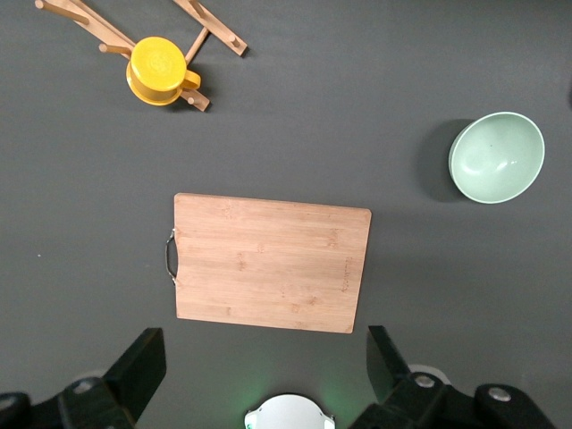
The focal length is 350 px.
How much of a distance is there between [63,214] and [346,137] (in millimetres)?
508

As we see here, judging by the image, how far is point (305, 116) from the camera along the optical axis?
1.803 feet

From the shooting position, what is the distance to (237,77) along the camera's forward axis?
53.5 cm

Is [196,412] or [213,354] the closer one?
[213,354]

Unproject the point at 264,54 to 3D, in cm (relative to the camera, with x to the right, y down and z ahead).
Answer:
(-3.7, -25.0, 52.4)

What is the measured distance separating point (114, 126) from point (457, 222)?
59.6 cm

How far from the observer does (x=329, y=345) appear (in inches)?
26.41

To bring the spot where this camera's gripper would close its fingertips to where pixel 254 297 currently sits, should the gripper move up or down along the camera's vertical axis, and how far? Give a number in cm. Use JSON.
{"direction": "down", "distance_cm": 8.2}

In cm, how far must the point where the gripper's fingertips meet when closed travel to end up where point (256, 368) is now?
58.2

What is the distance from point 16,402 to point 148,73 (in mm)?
420

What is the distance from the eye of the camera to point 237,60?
0.53m

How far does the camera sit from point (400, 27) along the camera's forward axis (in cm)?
50.9

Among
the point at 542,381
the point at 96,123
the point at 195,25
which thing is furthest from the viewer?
the point at 542,381

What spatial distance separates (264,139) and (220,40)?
16.1 centimetres

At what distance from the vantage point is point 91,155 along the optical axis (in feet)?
1.89

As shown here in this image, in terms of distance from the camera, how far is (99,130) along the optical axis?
563 mm

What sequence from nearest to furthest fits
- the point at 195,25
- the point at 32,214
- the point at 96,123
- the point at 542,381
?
the point at 195,25
the point at 96,123
the point at 32,214
the point at 542,381

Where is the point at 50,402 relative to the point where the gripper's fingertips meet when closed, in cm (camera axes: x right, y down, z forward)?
(-6.3, -0.5, -5.8)

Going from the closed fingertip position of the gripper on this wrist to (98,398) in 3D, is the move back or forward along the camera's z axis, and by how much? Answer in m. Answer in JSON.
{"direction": "back", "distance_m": 0.065}

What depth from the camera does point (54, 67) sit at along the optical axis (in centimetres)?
53.7

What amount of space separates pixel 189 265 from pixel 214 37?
37.8 centimetres

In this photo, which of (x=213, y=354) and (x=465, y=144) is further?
(x=213, y=354)

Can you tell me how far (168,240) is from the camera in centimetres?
61.5

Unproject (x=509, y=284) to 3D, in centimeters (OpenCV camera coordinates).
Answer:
(40.2, 12.1, 62.4)

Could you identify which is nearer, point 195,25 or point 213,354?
point 195,25

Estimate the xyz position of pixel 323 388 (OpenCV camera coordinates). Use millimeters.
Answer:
(70, 346, 701)

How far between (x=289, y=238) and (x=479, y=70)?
15.61 inches
